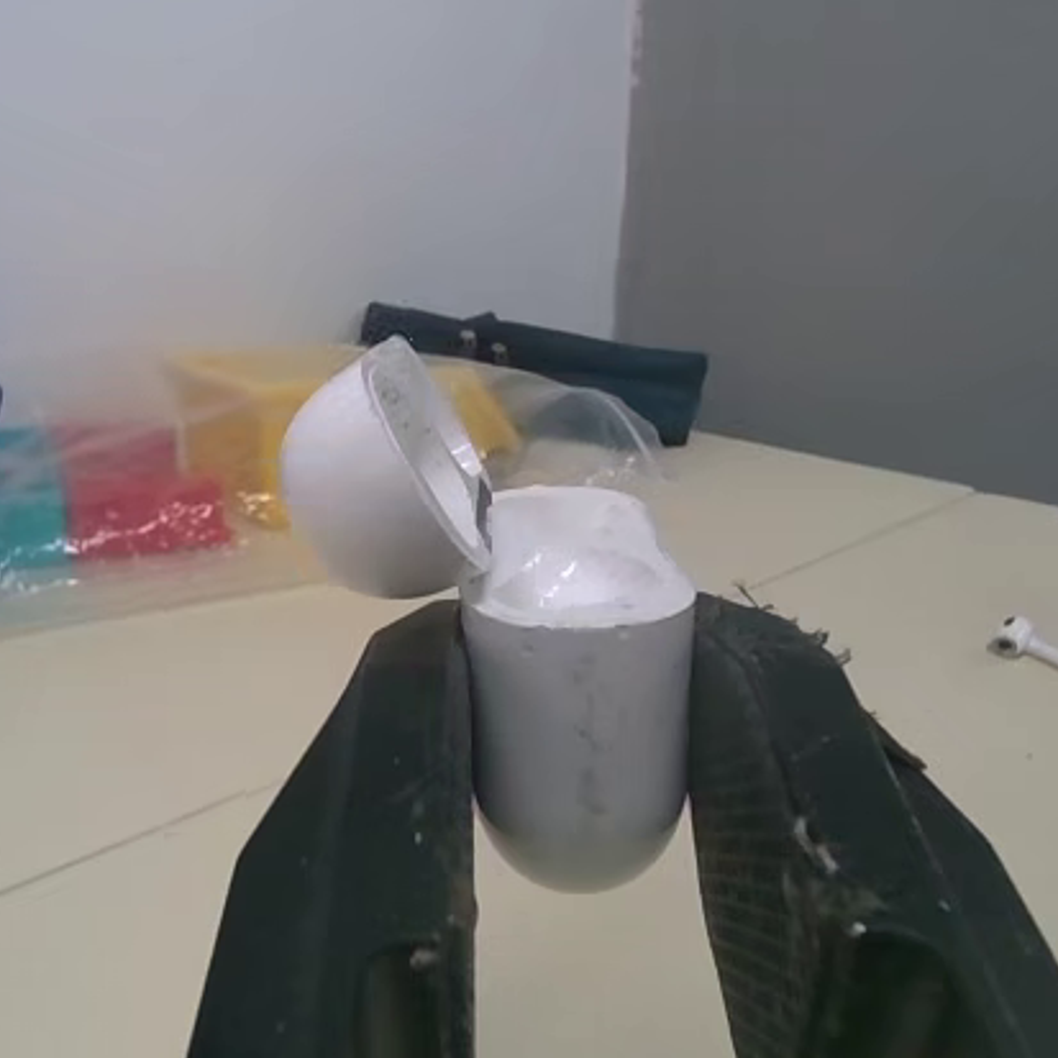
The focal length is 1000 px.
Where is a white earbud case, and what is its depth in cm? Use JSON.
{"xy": [569, 713], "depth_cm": 8.1}
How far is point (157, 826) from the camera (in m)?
0.265
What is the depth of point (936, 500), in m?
0.674
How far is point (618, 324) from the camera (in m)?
1.012
